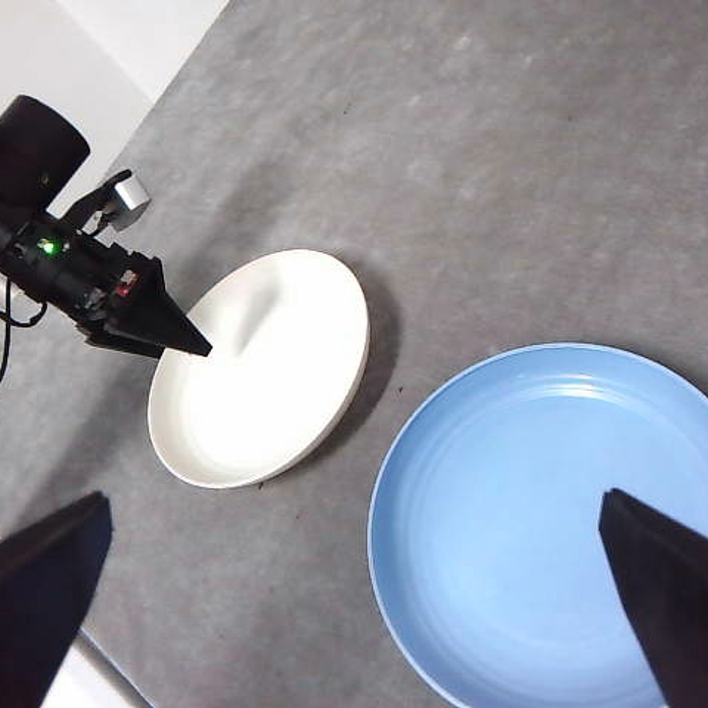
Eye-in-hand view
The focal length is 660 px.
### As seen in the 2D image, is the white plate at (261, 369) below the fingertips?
No.

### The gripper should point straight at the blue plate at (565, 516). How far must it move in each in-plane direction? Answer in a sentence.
Move the gripper 11.1 cm to the right and 13.8 cm down.

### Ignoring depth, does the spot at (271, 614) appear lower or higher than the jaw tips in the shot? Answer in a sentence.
In the shot, the spot at (271, 614) appears lower than the jaw tips.

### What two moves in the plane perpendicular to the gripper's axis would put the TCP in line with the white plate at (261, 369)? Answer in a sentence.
The alignment correction needed for the white plate at (261, 369) in the gripper's frame is 7.4 cm to the left and 13.0 cm down.

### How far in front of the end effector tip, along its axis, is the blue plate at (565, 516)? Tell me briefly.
Looks like 19.5 cm.

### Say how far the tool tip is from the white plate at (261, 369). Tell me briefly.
About 40.7 cm straight-line.

